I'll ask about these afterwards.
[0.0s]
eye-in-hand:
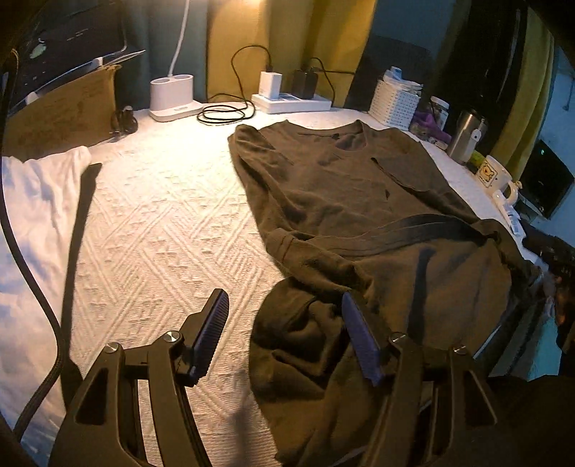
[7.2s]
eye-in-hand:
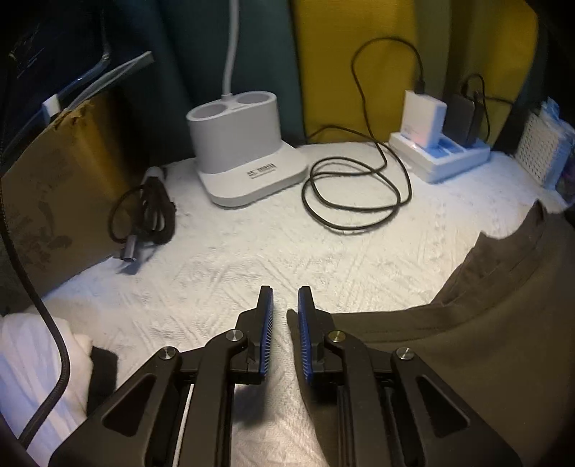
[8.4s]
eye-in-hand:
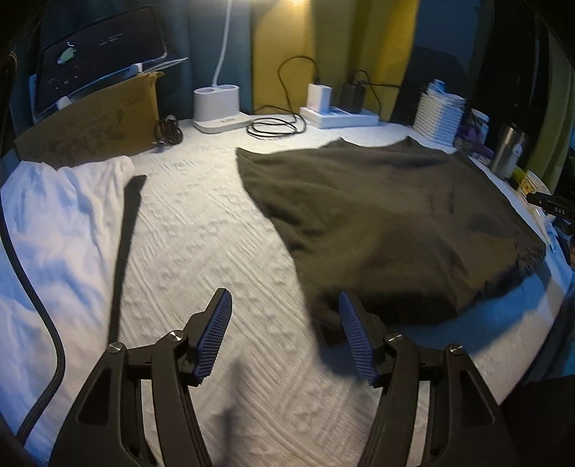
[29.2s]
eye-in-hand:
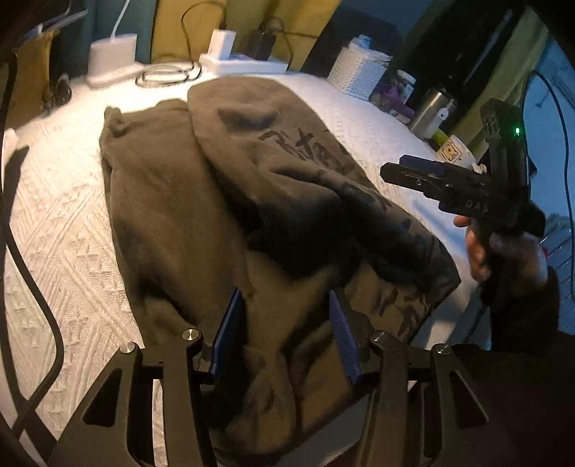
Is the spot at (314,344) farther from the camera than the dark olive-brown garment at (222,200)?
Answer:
no
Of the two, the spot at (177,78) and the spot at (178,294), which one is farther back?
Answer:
Farther: the spot at (177,78)
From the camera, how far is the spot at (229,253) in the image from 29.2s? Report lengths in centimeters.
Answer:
12.3 cm.
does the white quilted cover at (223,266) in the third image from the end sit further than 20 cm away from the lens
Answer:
no
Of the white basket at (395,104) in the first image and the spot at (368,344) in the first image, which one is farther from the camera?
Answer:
It would be the white basket at (395,104) in the first image.
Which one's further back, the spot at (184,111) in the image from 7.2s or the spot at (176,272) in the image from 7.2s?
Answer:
It's the spot at (184,111) in the image from 7.2s.
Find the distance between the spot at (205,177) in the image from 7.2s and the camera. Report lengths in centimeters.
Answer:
Estimated at 20.2 cm.
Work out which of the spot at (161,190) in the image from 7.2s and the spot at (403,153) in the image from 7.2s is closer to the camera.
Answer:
Going with the spot at (161,190) in the image from 7.2s.
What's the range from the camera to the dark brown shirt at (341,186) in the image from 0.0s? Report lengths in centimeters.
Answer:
Maybe 25.8 cm.
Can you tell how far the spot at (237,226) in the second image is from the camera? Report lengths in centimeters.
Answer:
Around 17.3 cm.
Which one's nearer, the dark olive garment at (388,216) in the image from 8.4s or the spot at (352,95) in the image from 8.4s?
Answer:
The dark olive garment at (388,216) in the image from 8.4s is nearer.
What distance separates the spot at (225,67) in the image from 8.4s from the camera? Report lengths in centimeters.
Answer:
32.4 cm from the camera.
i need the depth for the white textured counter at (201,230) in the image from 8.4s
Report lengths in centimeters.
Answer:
Depth: 19.2 cm.
